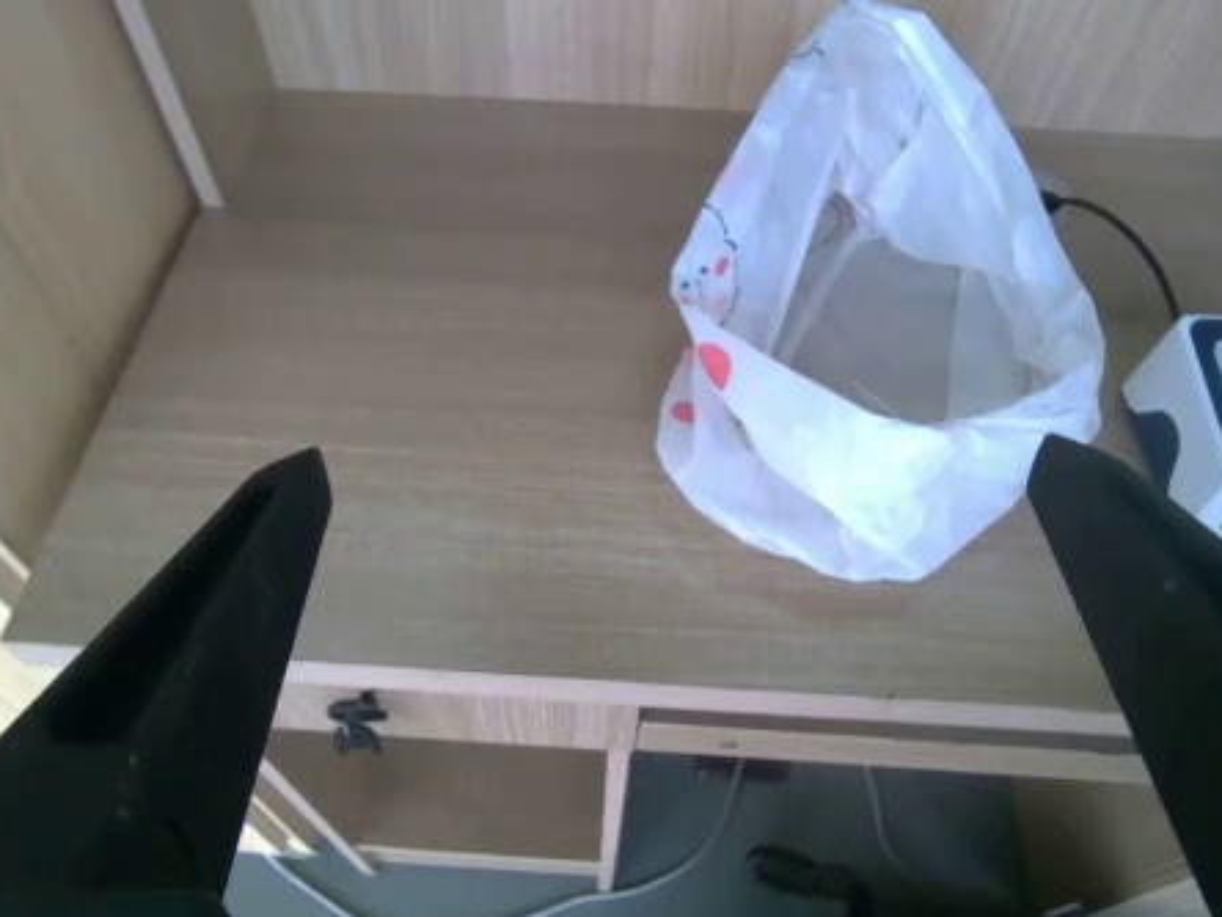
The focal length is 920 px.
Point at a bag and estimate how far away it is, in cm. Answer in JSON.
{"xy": [887, 367], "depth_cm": 54.3}
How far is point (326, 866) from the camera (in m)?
1.059
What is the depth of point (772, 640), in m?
0.449
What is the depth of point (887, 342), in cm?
55.2
